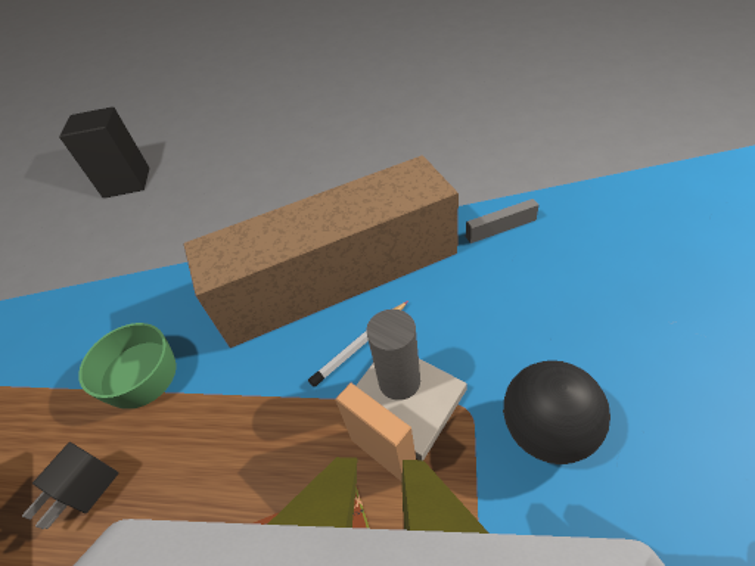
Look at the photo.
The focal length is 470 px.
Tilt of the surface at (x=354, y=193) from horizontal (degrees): 0 deg
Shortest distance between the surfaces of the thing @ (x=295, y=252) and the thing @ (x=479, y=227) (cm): 1.6 centimetres
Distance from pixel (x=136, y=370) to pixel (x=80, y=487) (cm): 9.4 centimetres
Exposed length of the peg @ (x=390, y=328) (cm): 6.4 centimetres
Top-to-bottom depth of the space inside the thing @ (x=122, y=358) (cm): 2.1 centimetres
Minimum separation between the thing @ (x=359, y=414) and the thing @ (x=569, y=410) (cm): 5.8 centimetres
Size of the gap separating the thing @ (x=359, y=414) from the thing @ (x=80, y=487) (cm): 15.9 centimetres
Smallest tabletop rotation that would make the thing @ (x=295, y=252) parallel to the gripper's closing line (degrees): 26 deg
